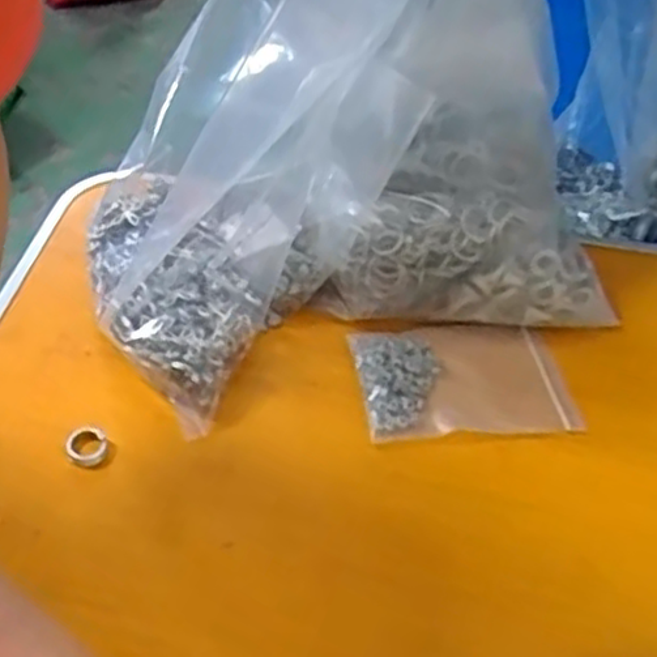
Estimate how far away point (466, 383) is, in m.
0.507
